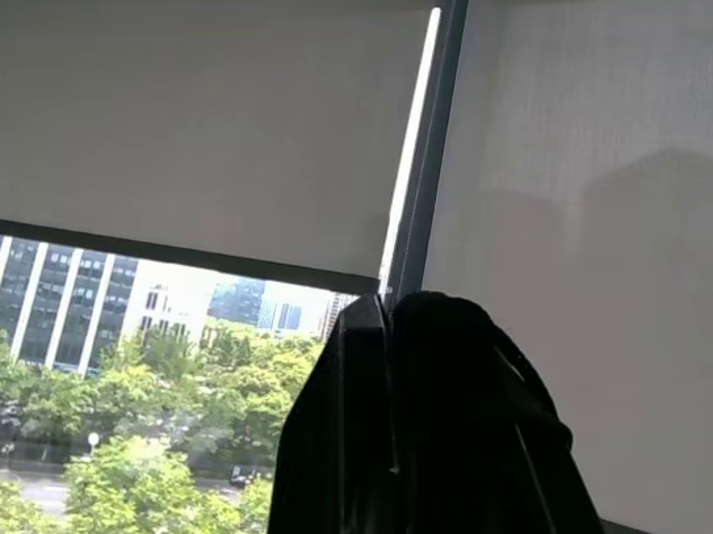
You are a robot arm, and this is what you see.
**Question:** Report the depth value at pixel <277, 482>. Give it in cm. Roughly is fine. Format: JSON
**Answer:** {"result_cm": 6}

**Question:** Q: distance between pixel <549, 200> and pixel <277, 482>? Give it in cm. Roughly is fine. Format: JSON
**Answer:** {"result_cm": 67}

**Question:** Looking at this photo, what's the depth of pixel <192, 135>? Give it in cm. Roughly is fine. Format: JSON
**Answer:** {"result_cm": 82}

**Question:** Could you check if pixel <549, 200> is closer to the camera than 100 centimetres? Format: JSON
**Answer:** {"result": true}

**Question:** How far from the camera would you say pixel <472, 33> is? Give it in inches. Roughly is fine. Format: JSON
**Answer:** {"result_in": 30}

